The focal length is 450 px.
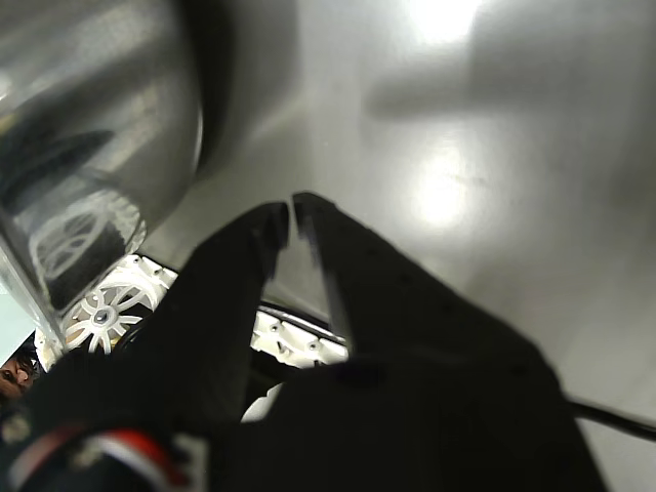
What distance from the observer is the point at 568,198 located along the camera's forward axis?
10.9cm

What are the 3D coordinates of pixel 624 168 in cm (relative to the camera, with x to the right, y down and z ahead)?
(8.2, -2.2, 9.2)

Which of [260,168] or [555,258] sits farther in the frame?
[260,168]

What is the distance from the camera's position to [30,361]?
3.397 feet

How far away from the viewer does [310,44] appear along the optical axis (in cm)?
12.5

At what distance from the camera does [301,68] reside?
0.437ft

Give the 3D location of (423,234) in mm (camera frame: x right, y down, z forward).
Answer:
(37, -5, 152)

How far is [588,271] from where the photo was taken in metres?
0.119

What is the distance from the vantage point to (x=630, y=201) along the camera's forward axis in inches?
3.78

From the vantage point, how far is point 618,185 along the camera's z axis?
0.096m

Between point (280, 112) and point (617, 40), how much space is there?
0.115 meters

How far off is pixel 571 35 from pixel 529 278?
84 mm

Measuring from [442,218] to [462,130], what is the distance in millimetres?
35

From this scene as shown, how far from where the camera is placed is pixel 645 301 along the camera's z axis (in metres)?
0.110

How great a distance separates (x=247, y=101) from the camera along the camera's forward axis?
15.6 cm

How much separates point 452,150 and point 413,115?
0.60 inches

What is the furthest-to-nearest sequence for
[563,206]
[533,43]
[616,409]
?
[616,409] > [563,206] > [533,43]

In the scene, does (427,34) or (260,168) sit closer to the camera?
(427,34)

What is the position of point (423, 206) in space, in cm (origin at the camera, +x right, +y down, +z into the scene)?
(3.5, -1.4, 14.4)

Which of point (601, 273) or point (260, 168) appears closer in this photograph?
point (601, 273)

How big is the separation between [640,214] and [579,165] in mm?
25

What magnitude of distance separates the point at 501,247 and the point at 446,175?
31 mm

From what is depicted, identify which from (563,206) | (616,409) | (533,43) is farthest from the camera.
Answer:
(616,409)
